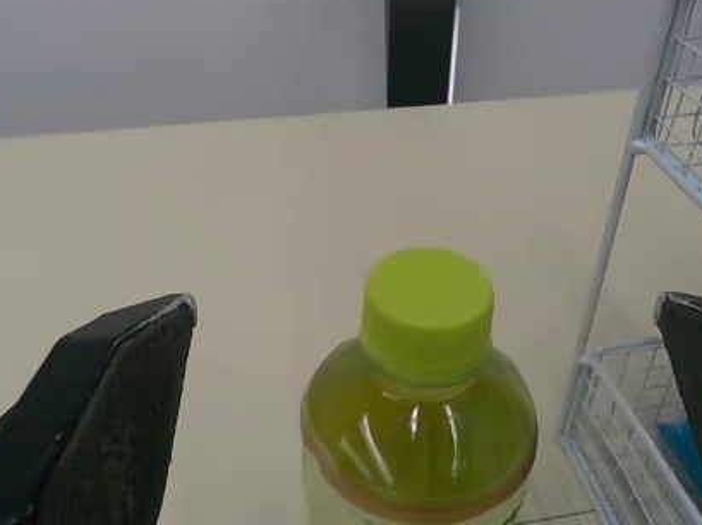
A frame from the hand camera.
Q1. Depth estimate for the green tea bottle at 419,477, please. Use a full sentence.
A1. The distance from the camera to the green tea bottle at 419,477 is 0.159 m.

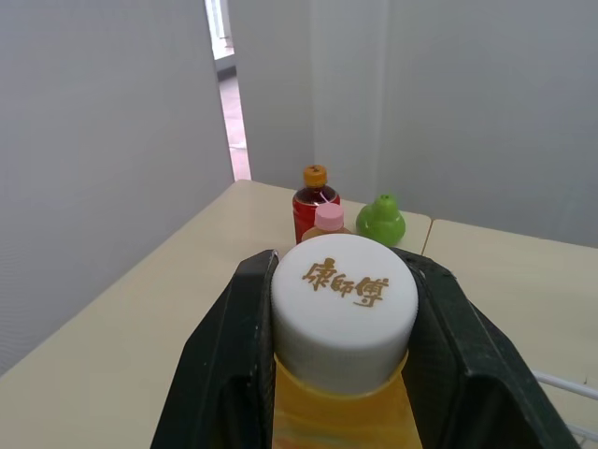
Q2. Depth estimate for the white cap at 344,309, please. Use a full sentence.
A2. The distance from the camera to the white cap at 344,309 is 0.070 m.

